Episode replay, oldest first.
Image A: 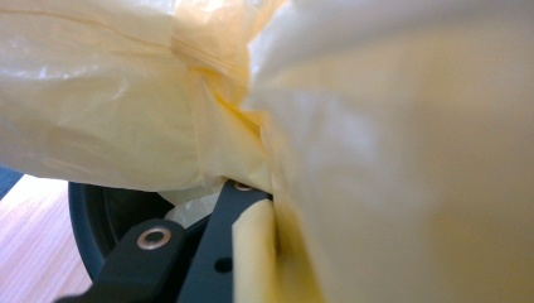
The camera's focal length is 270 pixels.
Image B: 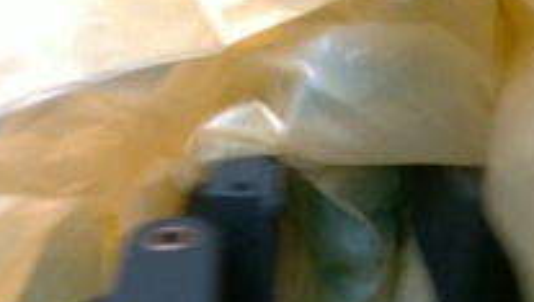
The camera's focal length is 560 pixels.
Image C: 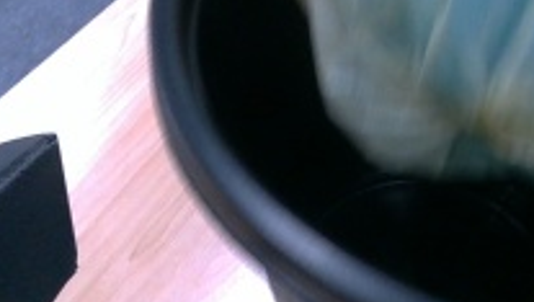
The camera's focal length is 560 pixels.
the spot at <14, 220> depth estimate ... 7.8 centimeters
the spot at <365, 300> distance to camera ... 11.8 centimeters
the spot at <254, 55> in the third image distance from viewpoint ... 22.9 centimeters
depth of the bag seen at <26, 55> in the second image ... 11.6 centimeters
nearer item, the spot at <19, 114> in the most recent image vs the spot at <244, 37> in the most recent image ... The spot at <244, 37> in the most recent image
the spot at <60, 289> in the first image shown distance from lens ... 34.0 centimeters
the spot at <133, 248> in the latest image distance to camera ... 42.6 centimeters
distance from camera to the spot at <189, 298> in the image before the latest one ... 6.3 centimeters
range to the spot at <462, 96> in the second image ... 9.6 centimeters
